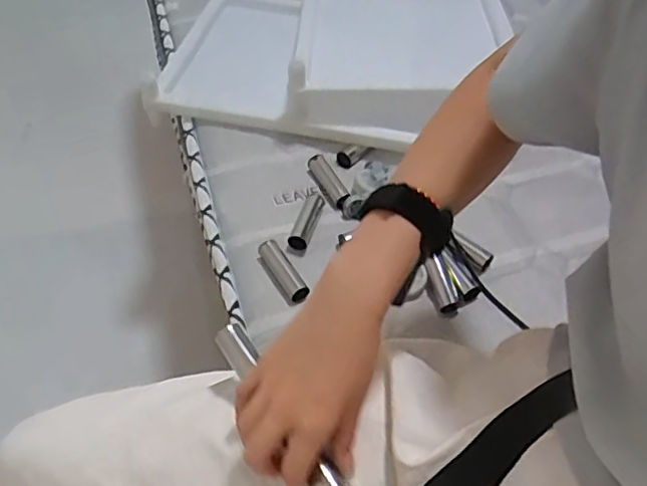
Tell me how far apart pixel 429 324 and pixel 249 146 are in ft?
1.118

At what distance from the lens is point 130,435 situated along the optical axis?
47.4 centimetres

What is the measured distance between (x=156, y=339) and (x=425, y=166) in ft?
2.599

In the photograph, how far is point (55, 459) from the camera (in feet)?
1.547

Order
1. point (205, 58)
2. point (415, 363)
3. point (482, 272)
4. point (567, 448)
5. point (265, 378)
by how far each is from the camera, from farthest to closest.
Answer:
1. point (205, 58)
2. point (482, 272)
3. point (415, 363)
4. point (265, 378)
5. point (567, 448)

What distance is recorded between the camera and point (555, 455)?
34.3 cm

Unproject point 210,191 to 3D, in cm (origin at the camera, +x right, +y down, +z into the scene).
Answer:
(-13.8, -6.3, 73.5)

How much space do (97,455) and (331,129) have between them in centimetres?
46.9

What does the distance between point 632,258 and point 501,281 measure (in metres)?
0.369

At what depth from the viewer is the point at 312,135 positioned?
0.784m

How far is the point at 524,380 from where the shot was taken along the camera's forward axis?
0.392 metres

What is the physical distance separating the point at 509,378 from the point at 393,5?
32.46 inches

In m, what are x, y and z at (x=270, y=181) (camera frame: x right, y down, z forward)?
(-0.066, -0.076, 0.746)

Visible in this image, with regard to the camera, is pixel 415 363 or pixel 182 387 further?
pixel 182 387

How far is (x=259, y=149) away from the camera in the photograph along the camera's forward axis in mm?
786

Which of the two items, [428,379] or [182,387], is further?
[182,387]

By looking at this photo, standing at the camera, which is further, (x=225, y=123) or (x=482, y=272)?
(x=225, y=123)

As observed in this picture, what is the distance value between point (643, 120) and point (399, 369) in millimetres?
241

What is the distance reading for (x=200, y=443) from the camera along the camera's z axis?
45.0 centimetres

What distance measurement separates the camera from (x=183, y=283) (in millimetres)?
1147

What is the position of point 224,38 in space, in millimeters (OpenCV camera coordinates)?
(-154, -316, 934)

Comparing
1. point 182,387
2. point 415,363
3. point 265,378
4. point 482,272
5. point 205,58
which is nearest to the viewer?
point 265,378

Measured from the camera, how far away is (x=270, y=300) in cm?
63.3
